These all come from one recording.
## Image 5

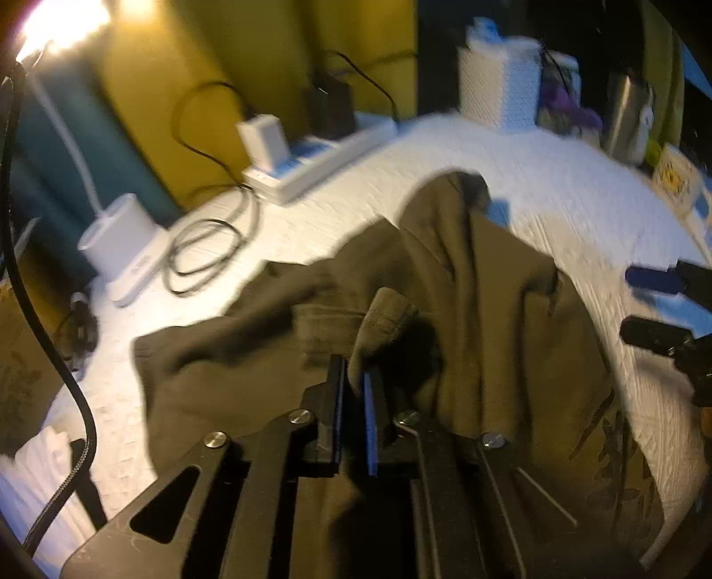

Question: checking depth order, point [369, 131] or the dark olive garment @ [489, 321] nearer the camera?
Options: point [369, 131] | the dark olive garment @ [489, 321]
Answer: the dark olive garment @ [489, 321]

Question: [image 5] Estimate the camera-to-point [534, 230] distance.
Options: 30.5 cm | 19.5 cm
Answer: 19.5 cm

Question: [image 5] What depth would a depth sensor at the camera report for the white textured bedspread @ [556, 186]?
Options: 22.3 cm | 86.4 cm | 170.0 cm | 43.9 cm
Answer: 22.3 cm

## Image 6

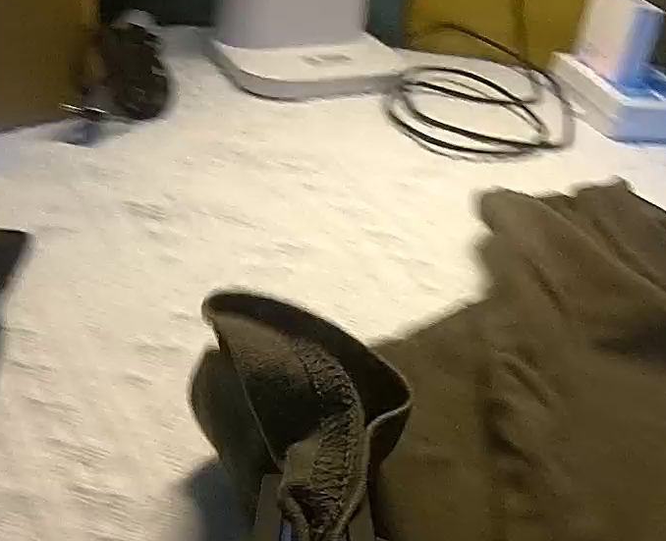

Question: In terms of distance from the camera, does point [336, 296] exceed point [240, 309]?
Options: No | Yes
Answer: Yes

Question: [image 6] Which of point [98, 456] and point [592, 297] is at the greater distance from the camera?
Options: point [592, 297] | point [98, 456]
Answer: point [592, 297]

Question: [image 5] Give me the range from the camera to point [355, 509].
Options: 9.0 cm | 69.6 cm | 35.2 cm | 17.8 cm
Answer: 9.0 cm

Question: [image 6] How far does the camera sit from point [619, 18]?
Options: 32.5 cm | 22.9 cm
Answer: 32.5 cm

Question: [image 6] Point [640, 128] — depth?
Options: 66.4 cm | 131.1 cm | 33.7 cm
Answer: 33.7 cm

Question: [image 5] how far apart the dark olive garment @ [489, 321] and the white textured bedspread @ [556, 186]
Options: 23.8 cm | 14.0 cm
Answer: 23.8 cm

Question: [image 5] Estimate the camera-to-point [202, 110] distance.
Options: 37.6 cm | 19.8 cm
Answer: 19.8 cm

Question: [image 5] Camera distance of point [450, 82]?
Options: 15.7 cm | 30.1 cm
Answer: 30.1 cm

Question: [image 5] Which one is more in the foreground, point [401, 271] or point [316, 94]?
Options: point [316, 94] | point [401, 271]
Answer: point [401, 271]

